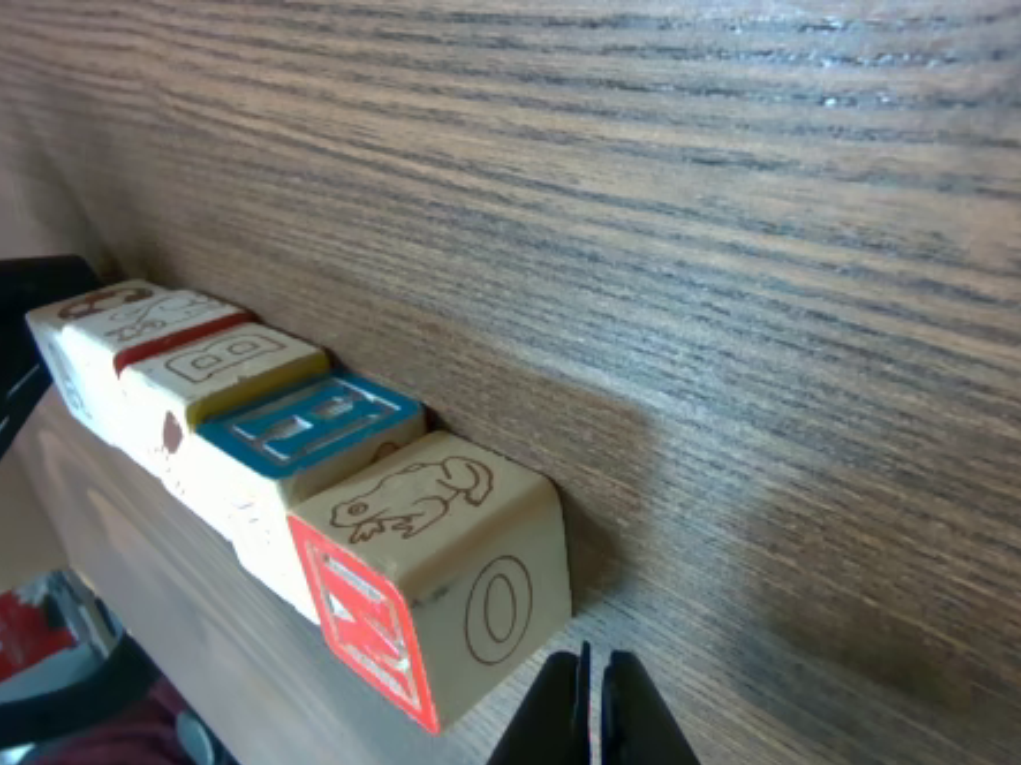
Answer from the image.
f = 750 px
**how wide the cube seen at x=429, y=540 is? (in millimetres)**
44 millimetres.

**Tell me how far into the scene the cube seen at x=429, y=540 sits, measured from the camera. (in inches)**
4.1 inches.

